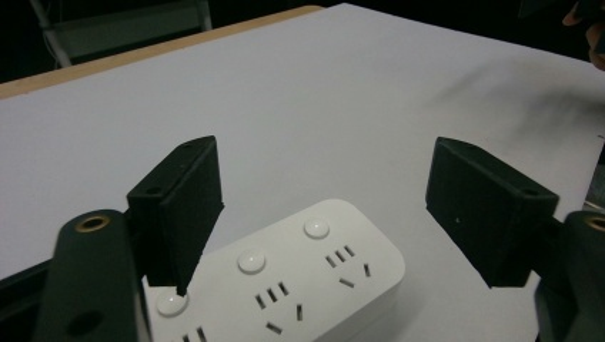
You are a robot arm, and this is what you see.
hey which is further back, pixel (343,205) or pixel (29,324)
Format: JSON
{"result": "pixel (343,205)"}
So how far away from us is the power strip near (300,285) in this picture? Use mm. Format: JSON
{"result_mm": 158}
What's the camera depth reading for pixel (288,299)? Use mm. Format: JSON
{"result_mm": 153}
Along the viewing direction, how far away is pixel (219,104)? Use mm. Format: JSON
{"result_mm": 355}
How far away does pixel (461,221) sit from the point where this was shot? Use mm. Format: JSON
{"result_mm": 92}
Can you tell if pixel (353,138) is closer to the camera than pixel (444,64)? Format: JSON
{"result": true}
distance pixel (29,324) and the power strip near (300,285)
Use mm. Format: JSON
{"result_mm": 113}
